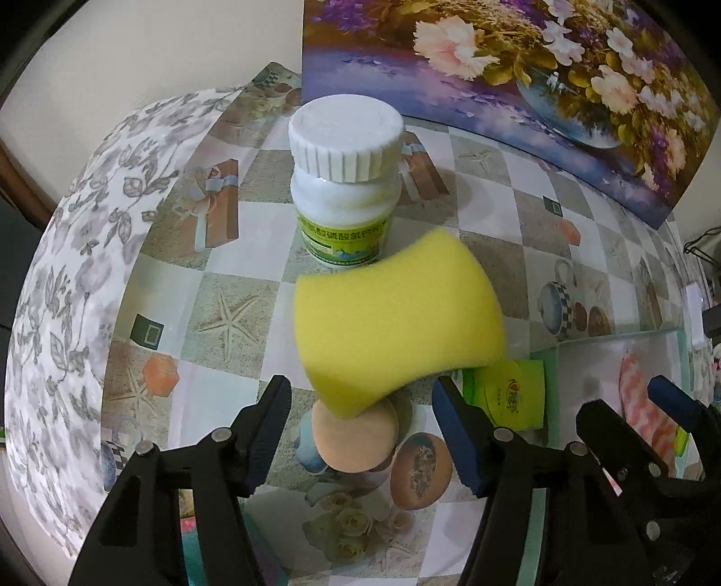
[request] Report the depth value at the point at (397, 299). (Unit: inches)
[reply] 4.8 in.
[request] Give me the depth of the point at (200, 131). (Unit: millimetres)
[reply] 235 mm.
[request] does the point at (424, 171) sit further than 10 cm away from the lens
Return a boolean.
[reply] True
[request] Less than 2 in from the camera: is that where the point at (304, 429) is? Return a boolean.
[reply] False
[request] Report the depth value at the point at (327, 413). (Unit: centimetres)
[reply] 14.5 cm.
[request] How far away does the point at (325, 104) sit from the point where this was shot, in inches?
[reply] 4.0 in.
